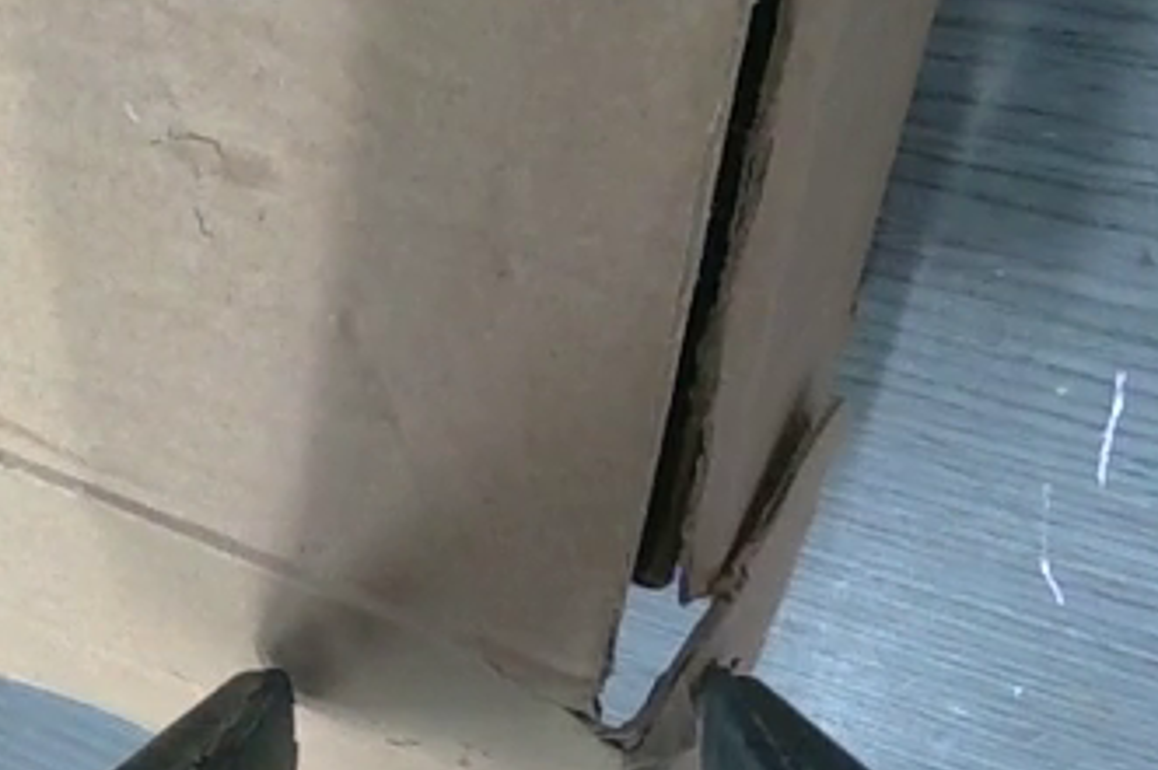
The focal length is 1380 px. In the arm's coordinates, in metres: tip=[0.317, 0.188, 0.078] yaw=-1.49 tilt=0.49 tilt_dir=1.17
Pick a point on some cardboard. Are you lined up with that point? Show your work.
Cardboard: at (71, 162)
Spot straight below the gripper: (485, 691)
Gap right in the image ~ -0.038 m
Gap up in the image ~ 0.056 m
Image right, in the arm's axes = (cos(yaw), sin(yaw)) = (cos(-1.49), sin(-1.49)) = (0.081, -0.997)
Image up, in the arm's axes = (-sin(yaw), cos(yaw)) = (0.997, 0.081)
Move = gap right * image right + gap up * image up = -0.038 * (0.081, -0.997) + 0.056 * (0.997, 0.081) = (0.053, 0.042) m
Goal = tip + move = (0.317, 0.188) + (0.053, 0.042) = (0.370, 0.230) m
Length of the move = sqrt(0.053**2 + 0.042**2) = 0.068 m
Lined up (within 0.02 m)? 0.068 >= 0.02, so no
